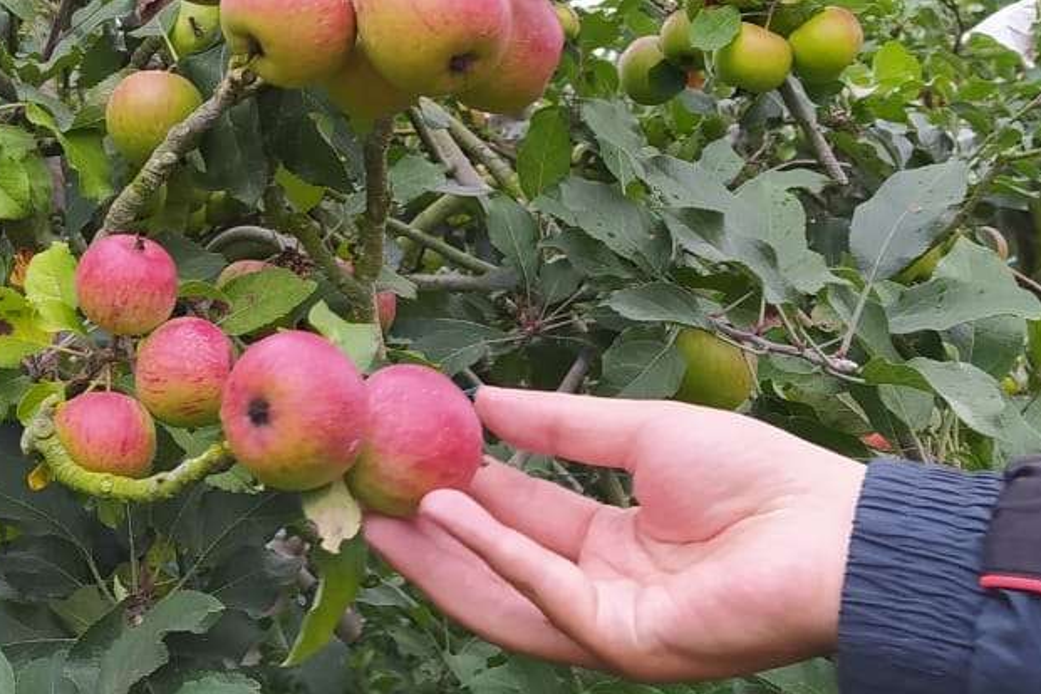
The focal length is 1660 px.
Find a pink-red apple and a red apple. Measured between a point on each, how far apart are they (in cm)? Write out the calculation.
Pink-red apple: at (292, 411), depth ~ 56.1 cm
Red apple: at (414, 440), depth ~ 60.5 cm
Gap across the image ~ 4.6 cm
Depth gap = 60.5 - 56.1 = 4.4 cm
Straight-line distance = sqrt(gap across the image**2 + depth gap**2) = sqrt(4.6**2 + 4.4**2) = 6.4 cm
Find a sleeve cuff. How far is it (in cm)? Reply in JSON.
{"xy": [912, 594], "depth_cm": 60.5}
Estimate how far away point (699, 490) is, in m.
0.67
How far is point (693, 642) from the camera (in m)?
0.64
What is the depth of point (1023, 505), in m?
0.61
